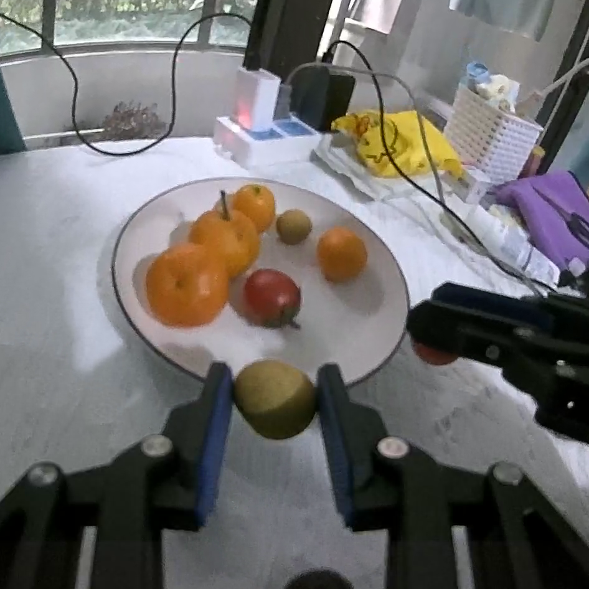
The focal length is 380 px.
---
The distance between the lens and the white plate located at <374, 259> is 26 centimeters.
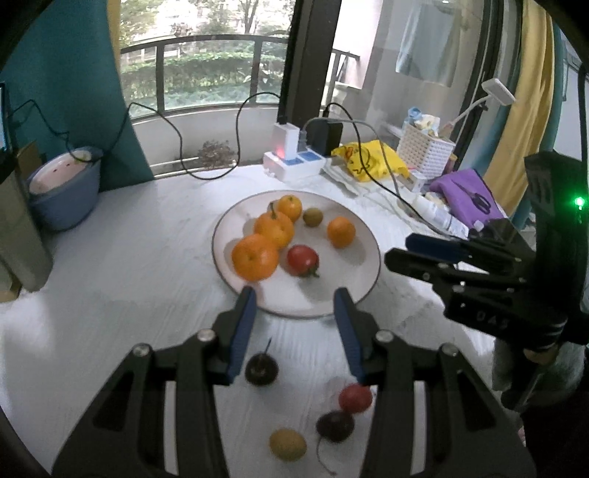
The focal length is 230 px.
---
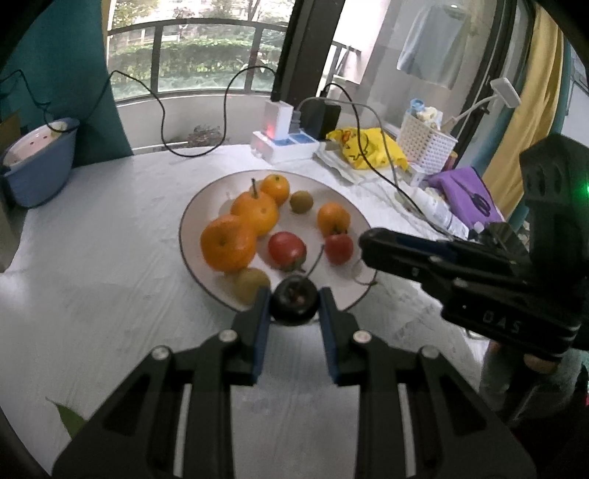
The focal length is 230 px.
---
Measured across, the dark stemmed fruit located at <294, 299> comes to 3 centimeters.
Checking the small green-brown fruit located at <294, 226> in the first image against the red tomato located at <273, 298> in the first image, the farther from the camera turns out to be the small green-brown fruit.
